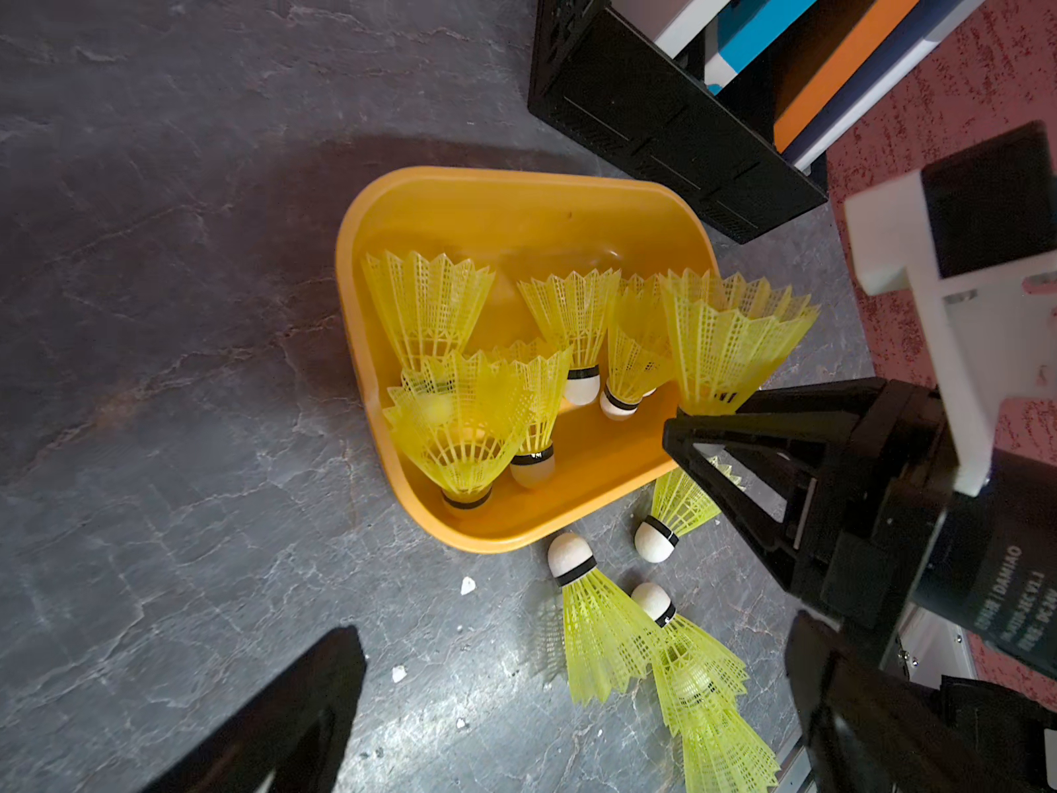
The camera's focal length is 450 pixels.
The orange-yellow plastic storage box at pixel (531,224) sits 27cm from the camera.
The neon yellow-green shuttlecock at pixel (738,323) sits 17cm from the camera.
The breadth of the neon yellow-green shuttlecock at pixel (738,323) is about 5cm.
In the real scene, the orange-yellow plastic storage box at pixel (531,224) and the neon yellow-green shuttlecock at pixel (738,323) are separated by 15cm, point to point.
